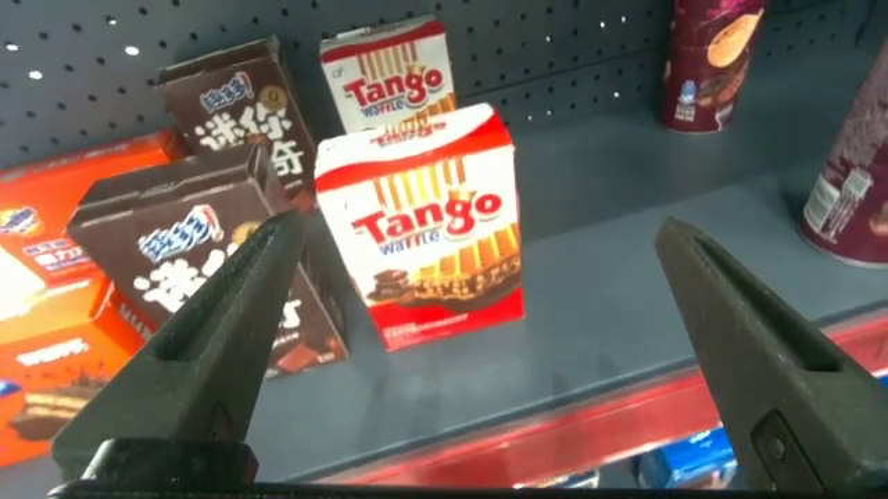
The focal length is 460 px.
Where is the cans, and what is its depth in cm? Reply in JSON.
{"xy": [708, 63], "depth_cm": 38.1}
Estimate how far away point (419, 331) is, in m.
0.298
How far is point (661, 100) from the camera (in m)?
0.443
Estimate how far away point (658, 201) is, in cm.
37.3
